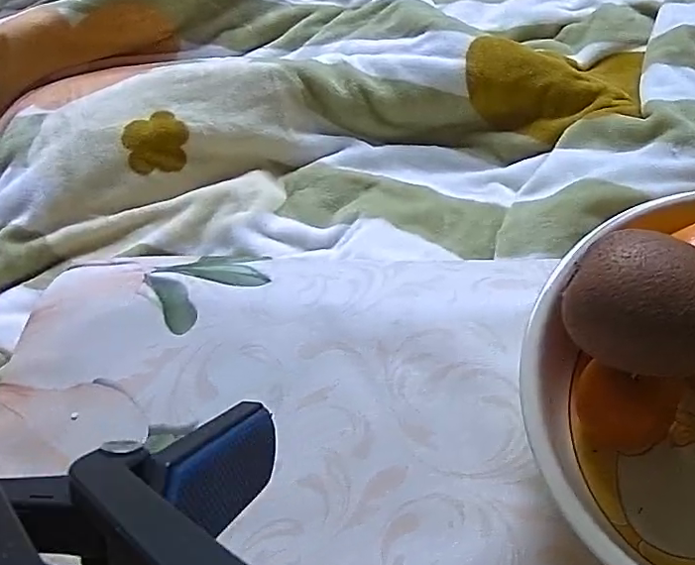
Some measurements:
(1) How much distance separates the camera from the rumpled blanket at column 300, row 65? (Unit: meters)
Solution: Looks like 0.672 meters.
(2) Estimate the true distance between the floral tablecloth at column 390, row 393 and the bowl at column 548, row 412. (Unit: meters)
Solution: Roughly 0.069 meters in a straight line.
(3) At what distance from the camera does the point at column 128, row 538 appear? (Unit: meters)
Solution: I'd estimate 0.081 meters.
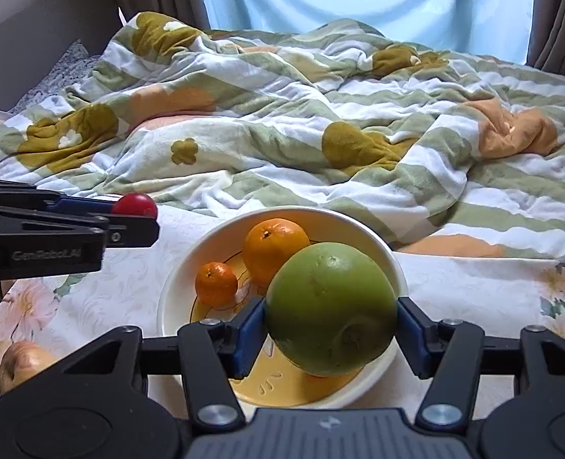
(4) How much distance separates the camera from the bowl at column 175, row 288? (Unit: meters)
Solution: Looks like 0.310 meters.
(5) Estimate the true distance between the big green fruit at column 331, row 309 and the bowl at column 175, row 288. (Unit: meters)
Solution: Roughly 0.224 meters in a straight line.
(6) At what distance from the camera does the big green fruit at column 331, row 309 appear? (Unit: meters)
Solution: I'd estimate 0.114 meters.
